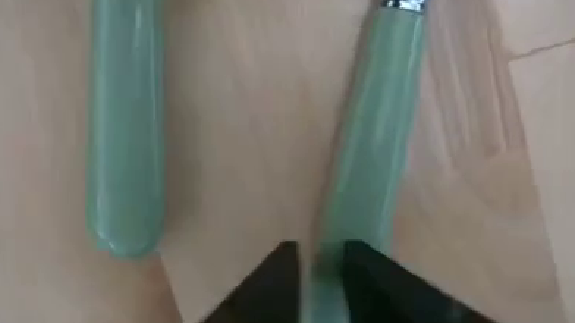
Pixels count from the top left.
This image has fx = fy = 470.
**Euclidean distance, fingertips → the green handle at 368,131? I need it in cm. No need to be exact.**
The green handle at 368,131 lies roughly 3 centimetres from the fingertips.

